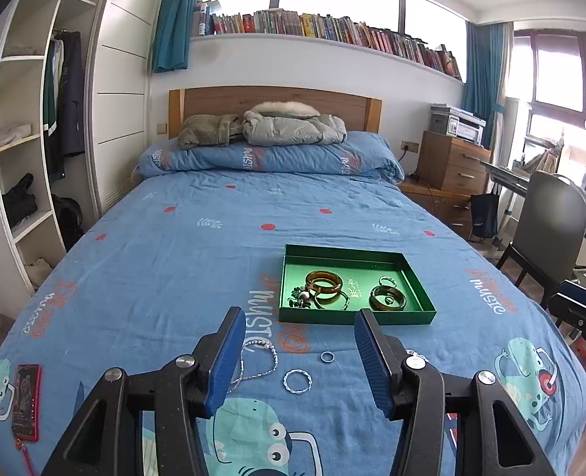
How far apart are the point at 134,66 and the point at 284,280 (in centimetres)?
180.4

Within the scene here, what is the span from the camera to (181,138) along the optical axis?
47.44 inches

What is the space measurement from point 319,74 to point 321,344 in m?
1.821

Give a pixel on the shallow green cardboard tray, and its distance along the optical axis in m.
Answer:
[289,290], 0.499 m

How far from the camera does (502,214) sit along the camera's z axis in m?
1.571

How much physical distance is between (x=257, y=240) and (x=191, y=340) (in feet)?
1.151

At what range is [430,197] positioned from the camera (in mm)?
1670

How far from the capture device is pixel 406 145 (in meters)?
1.879

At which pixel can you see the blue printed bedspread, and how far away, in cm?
[162,262], 55.3 cm

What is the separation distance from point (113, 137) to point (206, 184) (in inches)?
31.86

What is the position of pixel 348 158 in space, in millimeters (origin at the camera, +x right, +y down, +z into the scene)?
(317, -457, 1382)

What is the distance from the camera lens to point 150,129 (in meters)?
1.623

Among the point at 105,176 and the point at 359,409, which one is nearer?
the point at 359,409

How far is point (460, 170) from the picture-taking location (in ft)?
5.234

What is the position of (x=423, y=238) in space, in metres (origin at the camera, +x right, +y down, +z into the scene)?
(0.441, -0.003, 0.785)

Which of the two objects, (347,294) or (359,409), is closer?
(359,409)

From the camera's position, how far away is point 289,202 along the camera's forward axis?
3.119 ft

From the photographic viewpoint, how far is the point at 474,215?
158.9 centimetres

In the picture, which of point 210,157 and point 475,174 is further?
point 475,174
